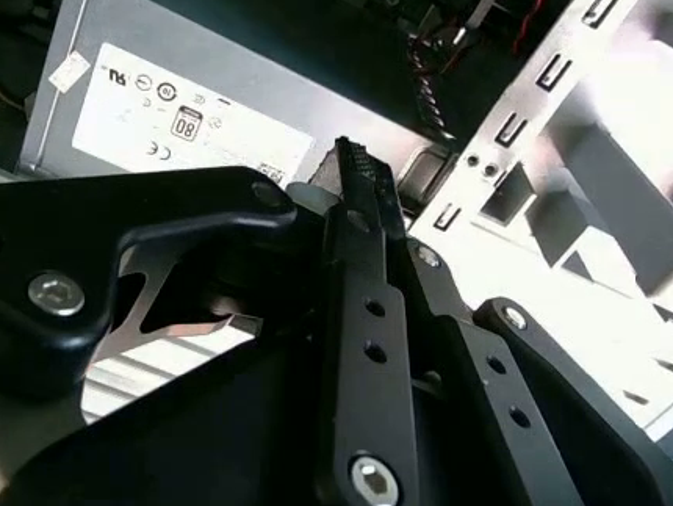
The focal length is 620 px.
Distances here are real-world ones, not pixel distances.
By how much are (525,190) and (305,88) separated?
0.652 ft

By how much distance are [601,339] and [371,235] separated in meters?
0.42

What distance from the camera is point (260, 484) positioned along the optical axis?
0.07 metres

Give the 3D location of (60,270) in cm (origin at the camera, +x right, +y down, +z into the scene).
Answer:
(-3.5, 0.2, 7.8)

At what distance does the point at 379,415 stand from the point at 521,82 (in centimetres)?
14.6

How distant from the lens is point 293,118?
21.2cm

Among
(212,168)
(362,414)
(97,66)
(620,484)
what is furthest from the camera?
(97,66)

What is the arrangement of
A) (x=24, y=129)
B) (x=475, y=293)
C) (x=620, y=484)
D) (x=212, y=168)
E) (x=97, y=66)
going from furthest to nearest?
1. (x=475, y=293)
2. (x=24, y=129)
3. (x=97, y=66)
4. (x=212, y=168)
5. (x=620, y=484)

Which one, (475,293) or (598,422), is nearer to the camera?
(598,422)

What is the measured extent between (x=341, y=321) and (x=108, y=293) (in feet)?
0.11

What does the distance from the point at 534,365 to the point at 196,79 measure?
0.480ft

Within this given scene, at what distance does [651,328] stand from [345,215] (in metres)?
0.43

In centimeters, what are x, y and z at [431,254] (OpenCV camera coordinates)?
(2.0, 0.0, 13.1)

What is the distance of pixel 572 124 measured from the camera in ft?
1.23

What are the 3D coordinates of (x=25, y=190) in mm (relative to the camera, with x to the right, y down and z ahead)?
(-45, -9, 87)

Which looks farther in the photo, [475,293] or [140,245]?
[475,293]

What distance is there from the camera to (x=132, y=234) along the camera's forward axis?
3.55 inches

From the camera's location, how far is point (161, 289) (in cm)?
10.7

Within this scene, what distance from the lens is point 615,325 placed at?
18.65 inches

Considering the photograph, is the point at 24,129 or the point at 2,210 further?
the point at 24,129

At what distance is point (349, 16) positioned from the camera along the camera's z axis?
0.32 metres

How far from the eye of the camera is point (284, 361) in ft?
0.29

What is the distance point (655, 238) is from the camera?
0.29 metres
